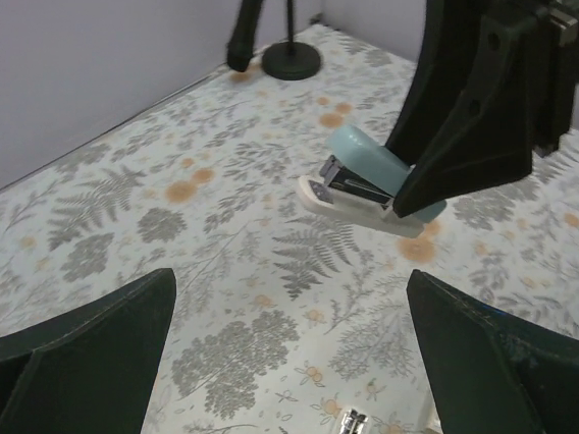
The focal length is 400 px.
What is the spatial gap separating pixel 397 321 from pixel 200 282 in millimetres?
220

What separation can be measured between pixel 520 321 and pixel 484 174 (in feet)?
0.51

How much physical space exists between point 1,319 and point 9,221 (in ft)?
0.48

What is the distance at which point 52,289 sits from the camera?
1.464 feet

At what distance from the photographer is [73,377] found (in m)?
0.08

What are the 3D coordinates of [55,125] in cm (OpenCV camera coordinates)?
(-34.4, -13.4, 59.4)

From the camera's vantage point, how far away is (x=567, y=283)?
442 mm

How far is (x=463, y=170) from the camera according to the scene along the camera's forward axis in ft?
0.75

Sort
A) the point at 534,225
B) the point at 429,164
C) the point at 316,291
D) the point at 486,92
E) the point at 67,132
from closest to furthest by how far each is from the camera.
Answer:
1. the point at 486,92
2. the point at 429,164
3. the point at 316,291
4. the point at 534,225
5. the point at 67,132

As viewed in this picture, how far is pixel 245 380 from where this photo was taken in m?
0.38

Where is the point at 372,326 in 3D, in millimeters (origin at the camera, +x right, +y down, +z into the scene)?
(87, 114, 412)

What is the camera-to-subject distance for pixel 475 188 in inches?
9.30

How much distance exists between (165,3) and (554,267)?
25.85 inches

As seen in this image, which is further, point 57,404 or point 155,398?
point 155,398

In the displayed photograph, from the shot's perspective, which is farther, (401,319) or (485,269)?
(485,269)

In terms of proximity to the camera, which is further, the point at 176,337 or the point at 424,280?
the point at 176,337

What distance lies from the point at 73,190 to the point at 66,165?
5.6cm

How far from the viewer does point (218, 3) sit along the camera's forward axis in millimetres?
698

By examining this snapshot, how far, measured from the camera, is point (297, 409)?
36.0 cm

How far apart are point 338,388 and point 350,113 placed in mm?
437

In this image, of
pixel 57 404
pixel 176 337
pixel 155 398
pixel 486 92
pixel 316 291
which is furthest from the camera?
pixel 316 291

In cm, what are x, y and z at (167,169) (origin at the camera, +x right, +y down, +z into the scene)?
(-17.2, -6.7, 57.1)

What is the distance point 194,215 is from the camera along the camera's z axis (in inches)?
20.26
